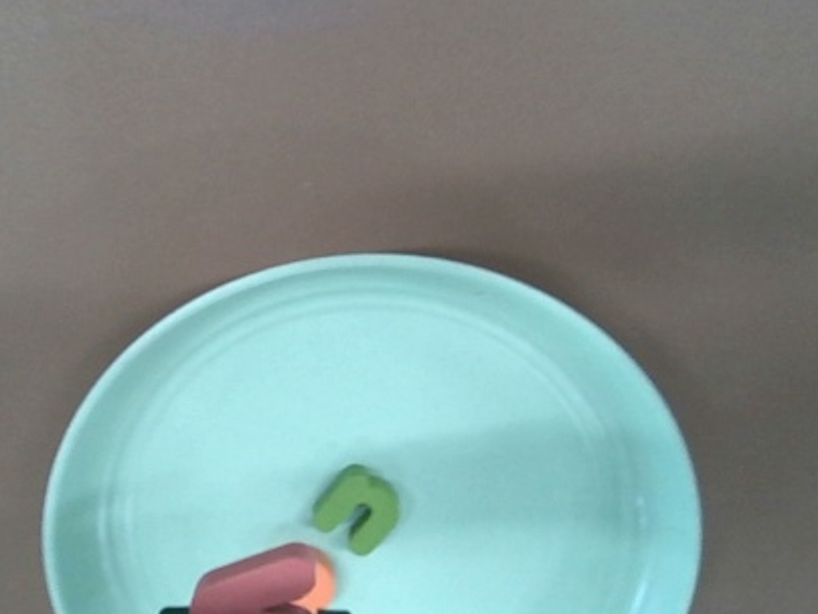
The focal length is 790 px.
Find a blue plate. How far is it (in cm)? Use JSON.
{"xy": [523, 594], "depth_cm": 26.1}
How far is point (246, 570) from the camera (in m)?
0.154
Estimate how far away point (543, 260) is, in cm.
22.9
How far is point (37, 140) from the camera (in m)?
0.224
